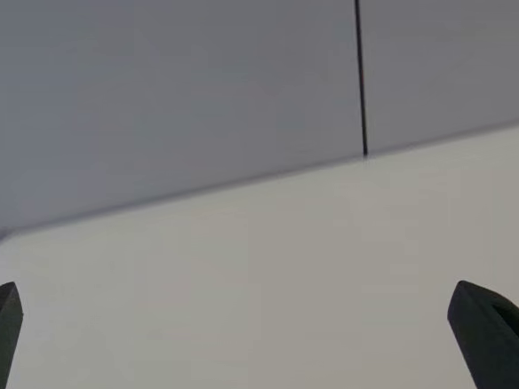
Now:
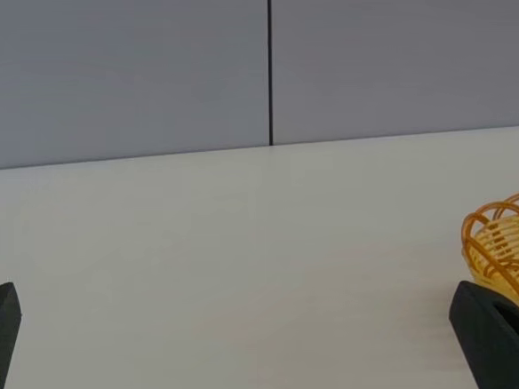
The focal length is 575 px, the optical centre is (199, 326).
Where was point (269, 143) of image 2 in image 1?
[364, 153]
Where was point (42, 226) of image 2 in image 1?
[142, 321]
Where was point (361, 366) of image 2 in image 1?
out of view
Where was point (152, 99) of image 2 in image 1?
[227, 128]
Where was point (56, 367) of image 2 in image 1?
out of view
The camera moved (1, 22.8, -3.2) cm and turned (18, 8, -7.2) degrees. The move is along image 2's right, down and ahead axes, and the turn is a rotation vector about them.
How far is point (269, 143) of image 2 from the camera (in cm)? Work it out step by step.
In image 1: (364, 153)
Lens distortion: small
Without the rotation = (364, 153) rotated by (-18, -8, 7.2) degrees = (283, 356)
Disparity in y = 356 − 143 = 213 px
Pixels from centre = 356 − 326 = 30 px
Depth = (focal length × move down − pixels from centre × move ahead) / disparity = (575 × 22.8 − 30 × (-3.2)) / 213 = (13110 − (-96)) / 213 = 13206 / 213 = 62.0 cm
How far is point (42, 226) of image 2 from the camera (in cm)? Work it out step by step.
In image 1: (142, 321)
Lens distortion: small
Without the rotation = (142, 321) rotated by (-18, -8, 7.2) degrees = (43, 496)
Disparity in y = 496 − 226 = 270 px
Pixels from centre = 496 − 326 = 170 px
Depth = (focal length × move down − pixels from centre × move ahead) / disparity = (575 × 22.8 − 170 × (-3.2)) / 270 = (13110 − (-544)) / 270 = 13654 / 270 = 50.6 cm
